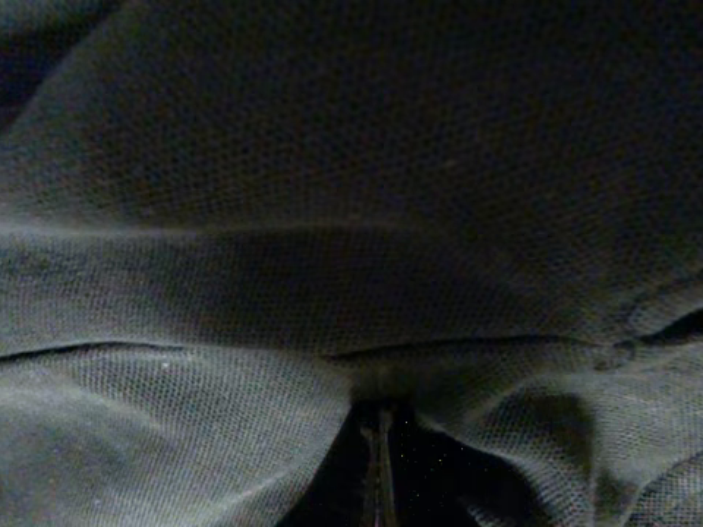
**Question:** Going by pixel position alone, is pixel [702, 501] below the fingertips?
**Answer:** yes

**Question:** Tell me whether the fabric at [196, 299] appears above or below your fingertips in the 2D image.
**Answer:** above

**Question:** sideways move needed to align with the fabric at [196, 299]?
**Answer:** left 3.0 centimeters

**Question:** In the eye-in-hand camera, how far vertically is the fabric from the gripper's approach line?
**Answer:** up 3.2 centimeters

